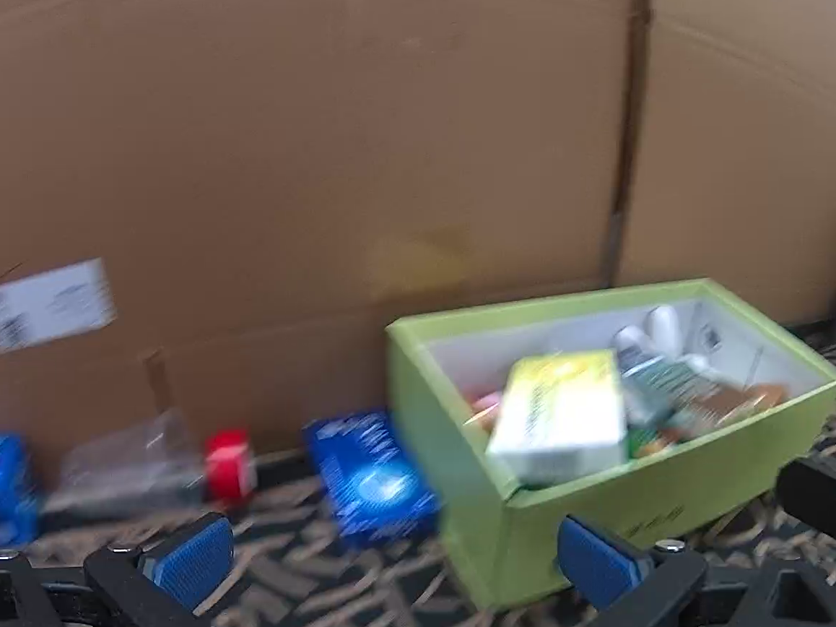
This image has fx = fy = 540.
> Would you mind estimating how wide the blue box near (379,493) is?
2.0 in.
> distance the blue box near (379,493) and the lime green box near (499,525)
3.8 in.
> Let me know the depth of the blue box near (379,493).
11.6 in.
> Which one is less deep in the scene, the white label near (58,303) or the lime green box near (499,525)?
The lime green box.
